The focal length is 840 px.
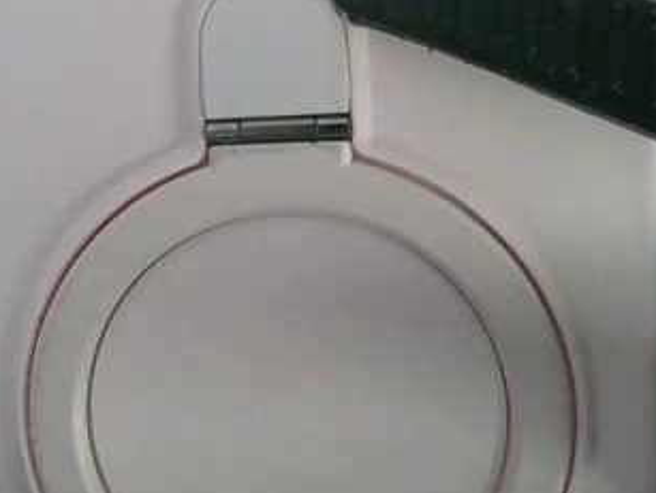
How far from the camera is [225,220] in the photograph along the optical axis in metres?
0.079

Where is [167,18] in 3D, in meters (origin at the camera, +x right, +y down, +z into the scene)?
(-0.015, -0.021, 0.077)

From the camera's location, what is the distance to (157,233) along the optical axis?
8.0 cm

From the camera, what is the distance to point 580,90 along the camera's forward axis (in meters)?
0.069

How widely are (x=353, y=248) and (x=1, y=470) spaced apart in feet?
0.140

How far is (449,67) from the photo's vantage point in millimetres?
78

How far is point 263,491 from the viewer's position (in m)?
0.085

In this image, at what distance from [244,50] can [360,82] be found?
11 mm

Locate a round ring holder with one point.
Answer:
[298, 415]

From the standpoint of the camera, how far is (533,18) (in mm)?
69

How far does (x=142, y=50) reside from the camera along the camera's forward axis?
77mm

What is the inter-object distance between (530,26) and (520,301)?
26 mm

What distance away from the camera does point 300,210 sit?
0.079m

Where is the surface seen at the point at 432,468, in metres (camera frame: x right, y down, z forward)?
(0.010, 0.022, 0.084)
